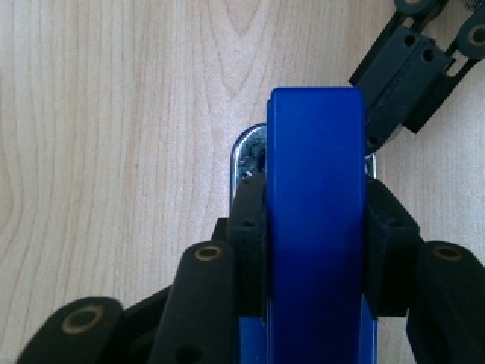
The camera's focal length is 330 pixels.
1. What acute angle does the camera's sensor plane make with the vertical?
about 81 degrees
